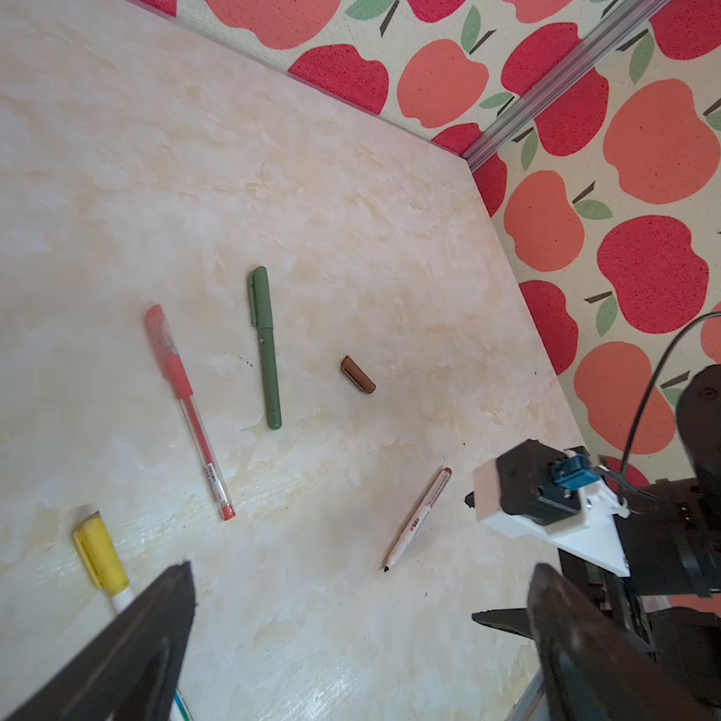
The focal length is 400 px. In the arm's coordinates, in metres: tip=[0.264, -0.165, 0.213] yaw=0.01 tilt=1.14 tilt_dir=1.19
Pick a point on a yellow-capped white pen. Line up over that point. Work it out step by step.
Yellow-capped white pen: pixel (100, 562)
Where the gripper would land: (139, 597)
Gap right in the picture ≈ -0.025 m
Gap up in the picture ≈ 0.015 m
Picture right, in the arm's axes = (cos(yaw), sin(yaw)) = (cos(0.01), sin(0.01)) = (1.000, 0.010)
Picture up, in the arm's axes = (-sin(yaw), cos(yaw)) = (-0.010, 1.000)
Move = gap right × picture right + gap up × picture up = -0.025 × (1.000, 0.010) + 0.015 × (-0.010, 1.000) = (-0.025, 0.015) m
Goal = tip + move = (0.264, -0.165) + (-0.025, 0.015) = (0.239, -0.150) m
Distance to move = √((-0.025)² + 0.015²) = 0.029 m
Already lined up (within 0.02 m)? 0.029 ≥ 0.02, so no
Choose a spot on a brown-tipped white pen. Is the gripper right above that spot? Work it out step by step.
Brown-tipped white pen: pixel (419, 518)
Where the gripper would land: (139, 597)
Gap right in the picture ≈ 0.225 m
Gap up in the picture ≈ 0.061 m
Picture right, in the arm's axes = (cos(yaw), sin(yaw)) = (cos(0.01), sin(0.01)) = (1.000, 0.010)
Picture up, in the arm's axes = (-sin(yaw), cos(yaw)) = (-0.010, 1.000)
Move = gap right × picture right + gap up × picture up = 0.225 × (1.000, 0.010) + 0.061 × (-0.010, 1.000) = (0.224, 0.063) m
Goal = tip + move = (0.264, -0.165) + (0.224, 0.063) = (0.488, -0.102) m
Distance to move = √(0.224² + 0.063²) = 0.233 m
Lined up (within 0.02 m)? 0.233 ≥ 0.02, so no
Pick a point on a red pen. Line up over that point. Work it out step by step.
Red pen: pixel (189, 406)
Where the gripper would land: (139, 597)
Gap right in the picture ≈ 0.004 m
Gap up in the picture ≈ 0.109 m
Picture right, in the arm's axes = (cos(yaw), sin(yaw)) = (cos(0.01), sin(0.01)) = (1.000, 0.010)
Picture up, in the arm's axes = (-sin(yaw), cos(yaw)) = (-0.010, 1.000)
Move = gap right × picture right + gap up × picture up = 0.004 × (1.000, 0.010) + 0.109 × (-0.010, 1.000) = (0.003, 0.109) m
Goal = tip + move = (0.264, -0.165) + (0.003, 0.109) = (0.267, -0.056) m
Distance to move = √(0.003² + 0.109²) = 0.109 m
Already lined up (within 0.02 m)? 0.109 ≥ 0.02, so no
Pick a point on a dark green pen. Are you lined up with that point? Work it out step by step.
Dark green pen: pixel (264, 346)
Where the gripper would land: (139, 597)
Gap right in the picture ≈ 0.052 m
Gap up in the picture ≈ 0.172 m
Picture right, in the arm's axes = (cos(yaw), sin(yaw)) = (cos(0.01), sin(0.01)) = (1.000, 0.010)
Picture up, in the arm's axes = (-sin(yaw), cos(yaw)) = (-0.010, 1.000)
Move = gap right × picture right + gap up × picture up = 0.052 × (1.000, 0.010) + 0.172 × (-0.010, 1.000) = (0.050, 0.173) m
Goal = tip + move = (0.264, -0.165) + (0.050, 0.173) = (0.314, 0.008) m
Distance to move = √(0.050² + 0.173²) = 0.180 m
Lined up (within 0.02 m)? 0.180 ≥ 0.02, so no
